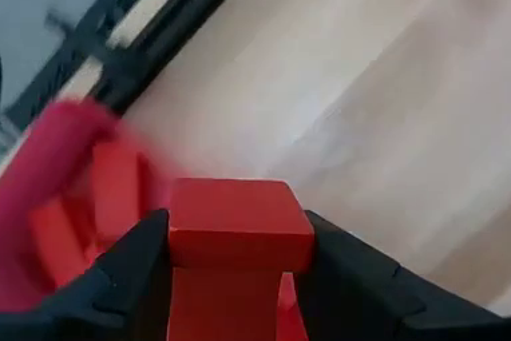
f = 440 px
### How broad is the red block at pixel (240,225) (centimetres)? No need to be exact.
Probably around 3 centimeters.

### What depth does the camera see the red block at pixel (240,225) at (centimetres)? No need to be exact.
About 9 centimeters.

